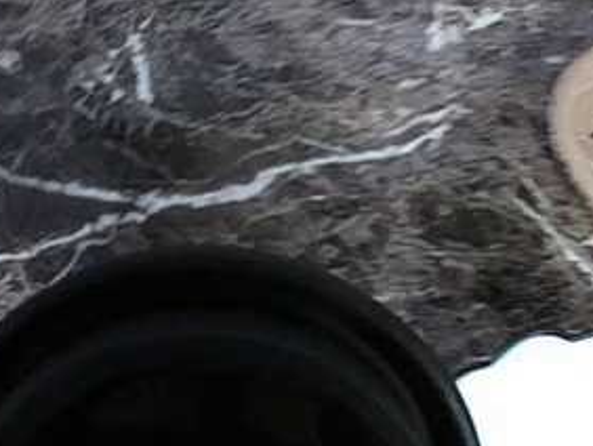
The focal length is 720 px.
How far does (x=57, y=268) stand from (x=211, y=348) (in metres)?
0.257

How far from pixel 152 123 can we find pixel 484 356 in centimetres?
19.0

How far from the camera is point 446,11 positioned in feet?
1.161

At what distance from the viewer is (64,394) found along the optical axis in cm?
8.4

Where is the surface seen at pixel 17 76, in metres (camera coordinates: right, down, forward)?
(-0.141, -0.074, 0.342)

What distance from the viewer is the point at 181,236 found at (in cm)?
32.8

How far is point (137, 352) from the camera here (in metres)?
0.085

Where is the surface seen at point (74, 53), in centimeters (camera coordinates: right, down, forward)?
(-11.1, -8.5, 34.5)

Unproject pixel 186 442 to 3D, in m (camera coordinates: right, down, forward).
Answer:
(-0.014, 0.029, 0.090)

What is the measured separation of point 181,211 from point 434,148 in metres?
0.122

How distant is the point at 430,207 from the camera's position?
0.333 meters

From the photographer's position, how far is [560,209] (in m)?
0.334

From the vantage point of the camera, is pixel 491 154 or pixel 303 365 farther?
pixel 491 154

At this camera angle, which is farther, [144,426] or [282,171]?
[282,171]

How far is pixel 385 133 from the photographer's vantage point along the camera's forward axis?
0.340 m

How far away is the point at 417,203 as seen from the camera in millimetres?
333

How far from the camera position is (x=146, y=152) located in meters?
0.335

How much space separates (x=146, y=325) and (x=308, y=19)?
28.7cm

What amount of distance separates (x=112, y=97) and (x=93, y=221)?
62mm

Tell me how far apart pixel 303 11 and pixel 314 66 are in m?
0.031
